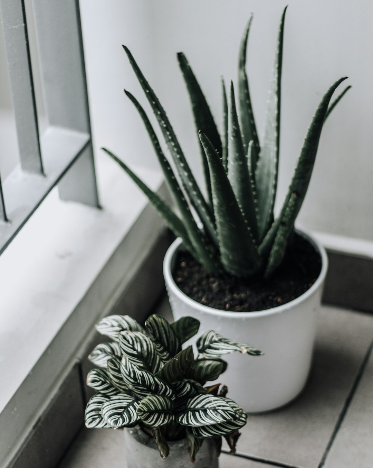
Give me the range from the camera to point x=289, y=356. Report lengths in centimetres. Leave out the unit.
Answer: 109.5
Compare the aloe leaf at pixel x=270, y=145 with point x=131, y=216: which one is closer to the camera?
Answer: aloe leaf at pixel x=270, y=145
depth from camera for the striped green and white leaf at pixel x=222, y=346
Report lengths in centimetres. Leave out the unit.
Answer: 97.4
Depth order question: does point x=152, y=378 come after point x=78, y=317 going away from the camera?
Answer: no
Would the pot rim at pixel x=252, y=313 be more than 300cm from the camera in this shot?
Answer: no
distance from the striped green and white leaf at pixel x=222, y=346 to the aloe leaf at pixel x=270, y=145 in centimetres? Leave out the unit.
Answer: 22.8
